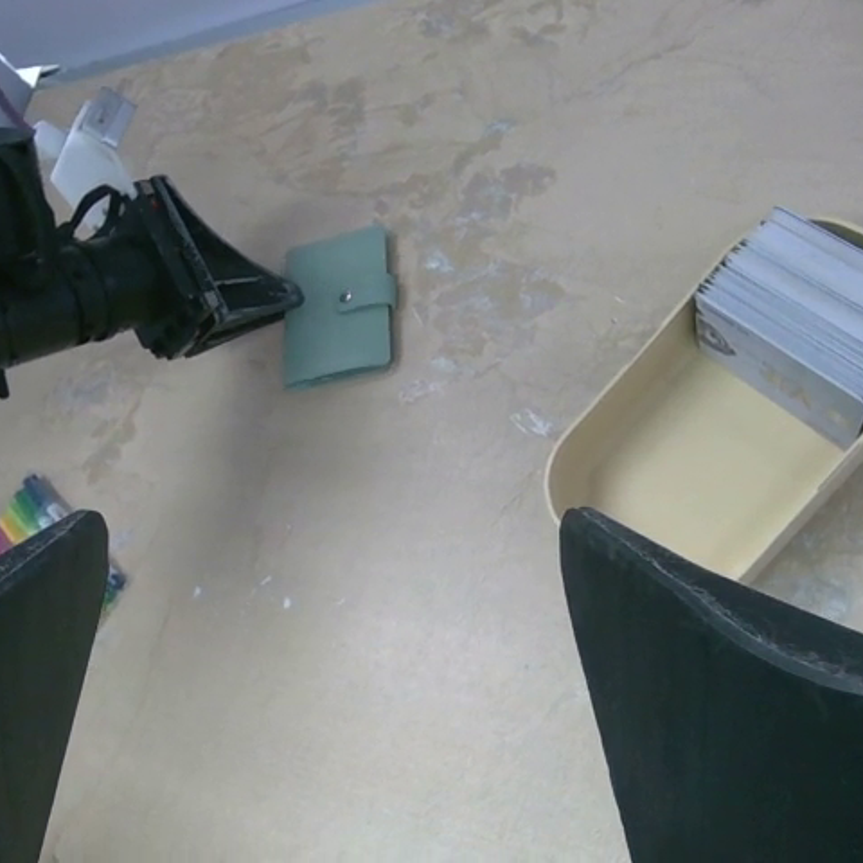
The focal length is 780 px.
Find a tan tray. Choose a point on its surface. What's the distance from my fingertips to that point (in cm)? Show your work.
Where the fingertips would meet: pixel (331, 524), depth ≈ 15.0 cm
Tan tray: pixel (682, 453), depth ≈ 38.9 cm
Ahead = object depth − fingertip depth = 38.9 − 15.0 = 23.9 cm
Right of the fingertips ≈ 17.2 cm
Down from the fingertips ≈ -1.1 cm
Total distance = √(ahead² + right² + down²) = √(23.9² + 17.2² + (-1.1)²) = 29.5 cm
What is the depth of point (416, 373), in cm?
48.5
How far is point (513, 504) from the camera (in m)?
0.427
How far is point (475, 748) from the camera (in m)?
0.397
